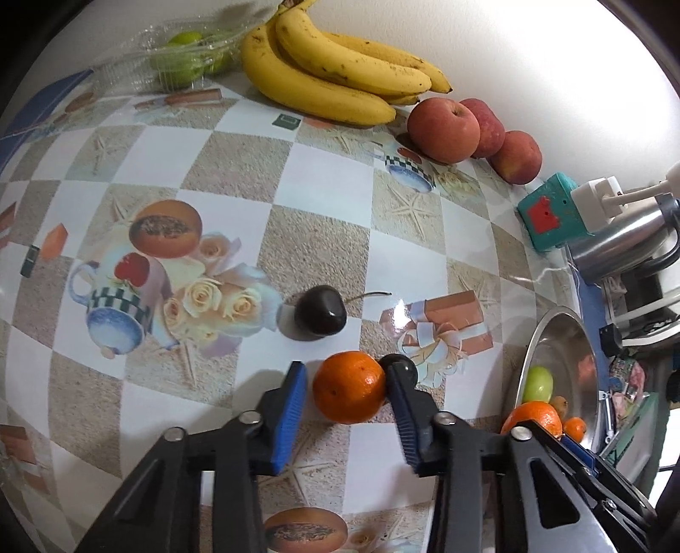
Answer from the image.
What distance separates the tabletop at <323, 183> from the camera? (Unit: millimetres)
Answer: 171 millimetres
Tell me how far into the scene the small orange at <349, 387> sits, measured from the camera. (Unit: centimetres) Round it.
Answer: 11 centimetres
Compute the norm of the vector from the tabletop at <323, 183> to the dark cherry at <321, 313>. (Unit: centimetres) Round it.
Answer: 10 centimetres
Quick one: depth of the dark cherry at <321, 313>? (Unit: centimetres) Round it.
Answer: 13 centimetres
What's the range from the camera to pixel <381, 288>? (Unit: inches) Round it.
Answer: 7 inches
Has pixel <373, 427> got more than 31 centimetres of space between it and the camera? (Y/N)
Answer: N
